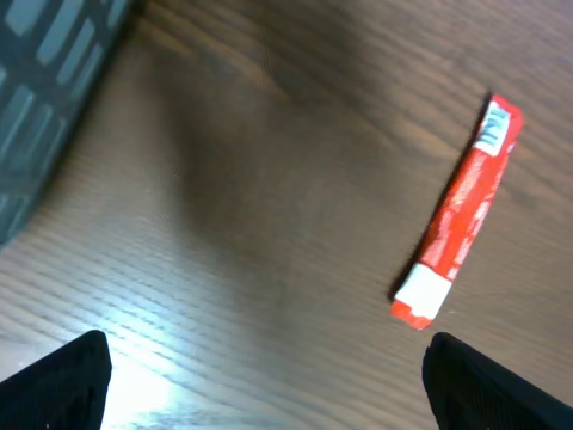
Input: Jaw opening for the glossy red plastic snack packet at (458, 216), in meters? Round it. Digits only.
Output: 0.03
